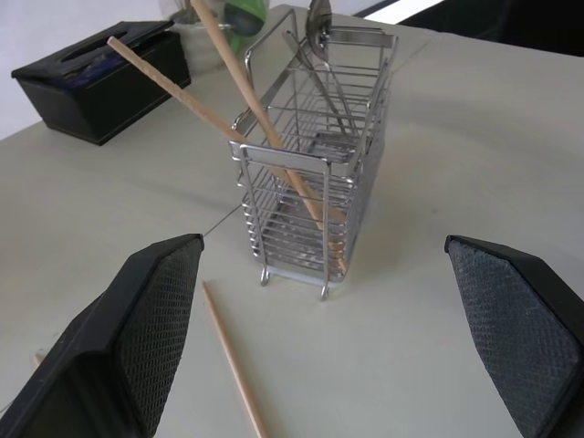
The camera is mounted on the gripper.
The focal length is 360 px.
Please tell me whether pixel column 204, row 19 or pixel column 20, row 359 is farther from the camera.
(1) pixel column 204, row 19
(2) pixel column 20, row 359
Answer: (2) pixel column 20, row 359
Please tell me whether pixel column 245, row 40 or pixel column 528, row 389 is farther from the camera.
(1) pixel column 245, row 40
(2) pixel column 528, row 389
Answer: (1) pixel column 245, row 40
Please tell me whether pixel column 273, row 135 or pixel column 149, row 315 is farther from the camera.
(1) pixel column 273, row 135
(2) pixel column 149, row 315
Answer: (1) pixel column 273, row 135
